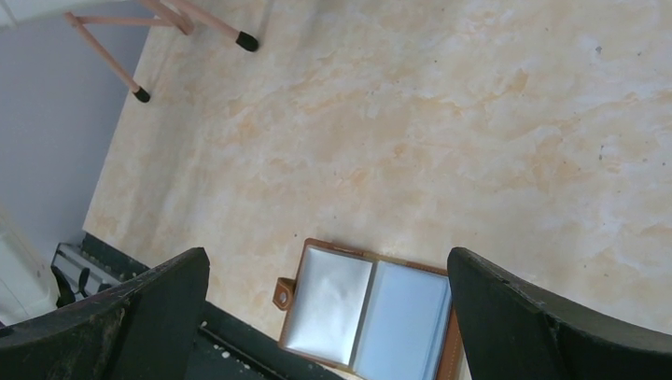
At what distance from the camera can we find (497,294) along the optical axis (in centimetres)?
10.4

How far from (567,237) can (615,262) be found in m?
0.03

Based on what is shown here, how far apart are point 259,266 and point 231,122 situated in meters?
0.20

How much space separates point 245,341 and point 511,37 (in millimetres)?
388

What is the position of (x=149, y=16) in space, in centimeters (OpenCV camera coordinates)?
(-35.4, -33.0, 77.1)

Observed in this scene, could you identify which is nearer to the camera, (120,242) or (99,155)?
(120,242)

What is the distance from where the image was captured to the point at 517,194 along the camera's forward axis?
0.994ft

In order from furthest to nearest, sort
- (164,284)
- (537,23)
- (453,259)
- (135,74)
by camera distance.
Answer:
(135,74), (537,23), (453,259), (164,284)

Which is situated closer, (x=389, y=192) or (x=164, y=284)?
(x=164, y=284)

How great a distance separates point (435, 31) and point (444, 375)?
0.987 ft

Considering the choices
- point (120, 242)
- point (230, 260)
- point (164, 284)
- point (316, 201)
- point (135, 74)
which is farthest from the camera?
point (135, 74)

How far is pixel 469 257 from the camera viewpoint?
0.13 m

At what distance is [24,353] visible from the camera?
60 millimetres

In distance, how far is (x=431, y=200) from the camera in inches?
13.46

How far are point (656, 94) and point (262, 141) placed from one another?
373 mm

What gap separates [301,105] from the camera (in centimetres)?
46.4

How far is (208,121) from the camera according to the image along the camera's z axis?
1.840 feet

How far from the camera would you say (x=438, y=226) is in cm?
33.3

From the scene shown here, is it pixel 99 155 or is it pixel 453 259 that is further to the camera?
pixel 99 155

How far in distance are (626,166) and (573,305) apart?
229 millimetres

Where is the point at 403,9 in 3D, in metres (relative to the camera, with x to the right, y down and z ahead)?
(0.069, -0.183, 0.413)

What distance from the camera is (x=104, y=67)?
738mm

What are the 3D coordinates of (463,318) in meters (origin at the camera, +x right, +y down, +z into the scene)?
(0.042, 0.042, 0.131)
